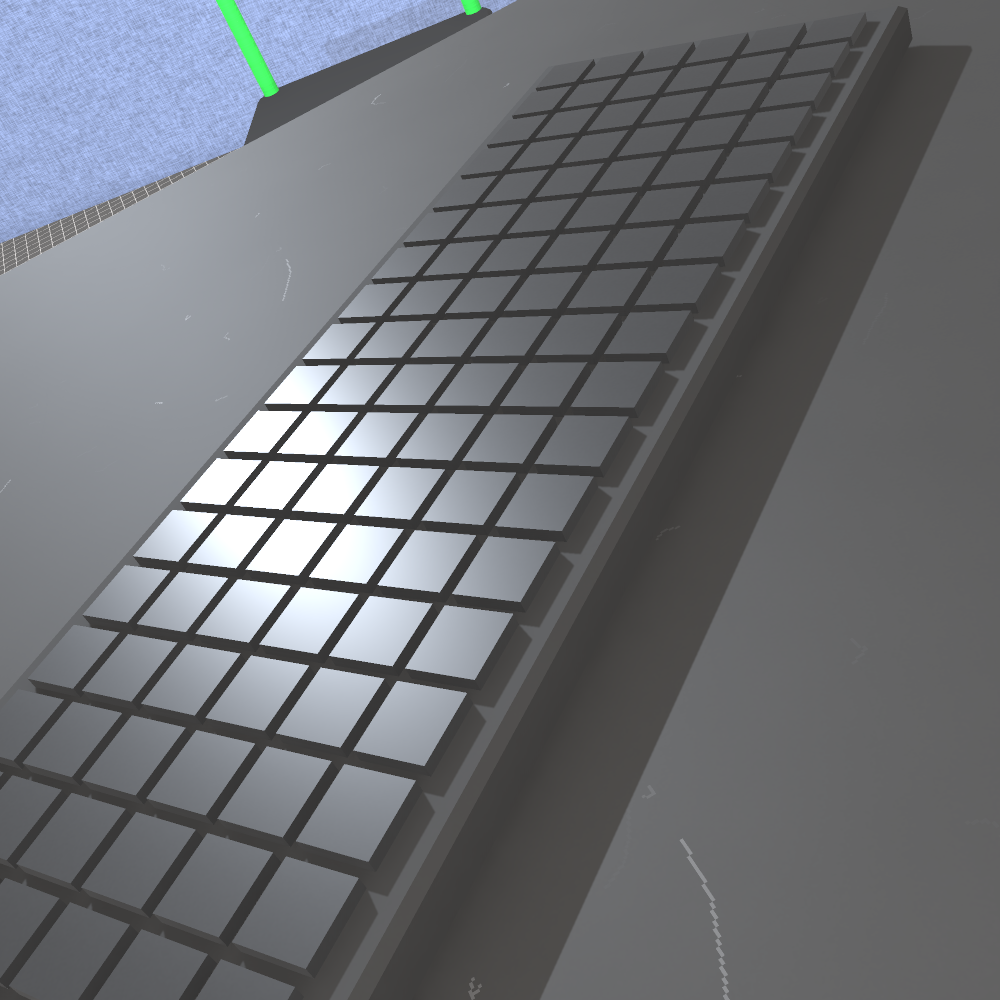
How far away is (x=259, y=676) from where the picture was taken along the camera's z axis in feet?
0.794

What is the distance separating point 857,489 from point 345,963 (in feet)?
0.435

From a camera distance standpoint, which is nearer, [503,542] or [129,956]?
[129,956]

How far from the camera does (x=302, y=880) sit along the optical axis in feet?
0.654

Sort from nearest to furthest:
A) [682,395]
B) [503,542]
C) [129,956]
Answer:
[129,956] < [503,542] < [682,395]

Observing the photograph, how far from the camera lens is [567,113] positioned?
0.398m

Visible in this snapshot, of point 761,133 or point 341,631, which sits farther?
point 761,133

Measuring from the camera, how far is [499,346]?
0.303 metres

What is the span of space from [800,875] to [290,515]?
0.485 ft

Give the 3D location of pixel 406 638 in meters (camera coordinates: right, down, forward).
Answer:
(-0.018, 0.027, 0.235)

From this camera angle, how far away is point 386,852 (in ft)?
0.660

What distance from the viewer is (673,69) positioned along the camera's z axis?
0.396 meters

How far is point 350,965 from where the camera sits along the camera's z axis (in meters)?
0.188

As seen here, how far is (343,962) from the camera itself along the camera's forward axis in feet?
0.618

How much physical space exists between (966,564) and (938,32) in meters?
0.232

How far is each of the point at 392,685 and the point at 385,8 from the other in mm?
3333

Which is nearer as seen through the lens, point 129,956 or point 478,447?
point 129,956

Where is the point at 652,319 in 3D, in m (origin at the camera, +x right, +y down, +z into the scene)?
(0.036, -0.042, 0.287)

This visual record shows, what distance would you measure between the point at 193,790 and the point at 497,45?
1.297 ft

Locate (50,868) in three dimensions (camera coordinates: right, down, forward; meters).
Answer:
(-0.082, 0.067, 0.223)

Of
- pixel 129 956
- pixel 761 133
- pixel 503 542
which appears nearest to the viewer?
pixel 129 956

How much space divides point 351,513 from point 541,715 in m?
0.077

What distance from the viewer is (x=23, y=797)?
24.1 cm
